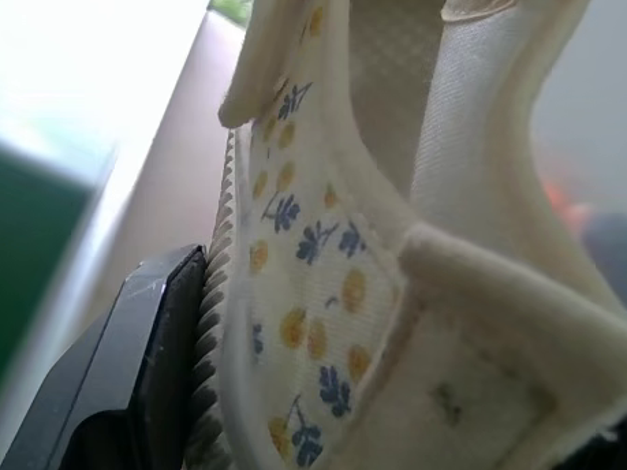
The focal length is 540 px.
Prompt: Can you tell how far the spot at pixel 318,396 is from the camera, in centimeters?
Response: 6 centimeters

Prompt: The spot at pixel 398,30 — depth, in centimeters?
Response: 10 centimeters

Prompt: Estimate how far from the lens the spot at pixel 133,450 is. (in centimeters)
Response: 6 centimeters

Prompt: Say the depth of the spot at pixel 268,368. (in centimeters)
Response: 7 centimeters

Prompt: What's the length of the vector from the spot at pixel 398,30 to the spot at pixel 209,357, in centimeters?
Response: 7 centimeters

Prompt: Is the spot at pixel 209,357 out past 4 centimeters from the camera? Yes or no?
Response: yes

Prompt: Looking at this photo, what's the depth of the spot at pixel 351,407, in centimeters?
Response: 6 centimeters

